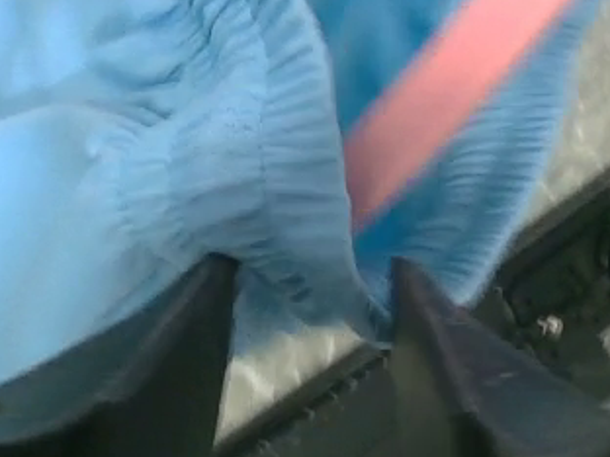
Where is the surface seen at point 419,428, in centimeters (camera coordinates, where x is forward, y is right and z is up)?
(10.2, 1.5, -2.6)

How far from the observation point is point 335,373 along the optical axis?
1.528 ft

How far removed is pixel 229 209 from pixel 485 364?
0.222 ft

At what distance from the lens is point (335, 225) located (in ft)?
0.47

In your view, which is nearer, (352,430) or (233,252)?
(233,252)

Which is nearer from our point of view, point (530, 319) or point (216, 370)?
point (216, 370)

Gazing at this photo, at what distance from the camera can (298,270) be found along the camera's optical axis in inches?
5.88

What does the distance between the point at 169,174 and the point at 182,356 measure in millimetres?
56

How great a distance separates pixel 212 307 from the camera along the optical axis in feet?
0.41

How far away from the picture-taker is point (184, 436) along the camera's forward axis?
0.352 ft

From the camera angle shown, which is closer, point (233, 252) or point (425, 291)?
point (425, 291)

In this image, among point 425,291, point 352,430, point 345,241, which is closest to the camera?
point 425,291

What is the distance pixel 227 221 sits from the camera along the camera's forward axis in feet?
0.49

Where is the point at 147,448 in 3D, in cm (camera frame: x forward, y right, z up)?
(8.8, -1.8, -2.5)

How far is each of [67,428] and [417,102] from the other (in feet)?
0.34

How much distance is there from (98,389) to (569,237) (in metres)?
0.47

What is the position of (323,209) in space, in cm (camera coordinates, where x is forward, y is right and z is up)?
(14.2, 0.4, 0.4)

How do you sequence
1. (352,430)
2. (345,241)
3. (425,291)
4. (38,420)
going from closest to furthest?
(38,420) < (425,291) < (345,241) < (352,430)

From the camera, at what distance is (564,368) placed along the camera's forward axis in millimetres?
509

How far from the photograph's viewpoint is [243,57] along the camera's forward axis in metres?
0.15

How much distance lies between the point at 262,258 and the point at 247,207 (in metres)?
0.01

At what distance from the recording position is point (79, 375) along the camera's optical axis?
0.295ft

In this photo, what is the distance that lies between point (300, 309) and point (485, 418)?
85mm
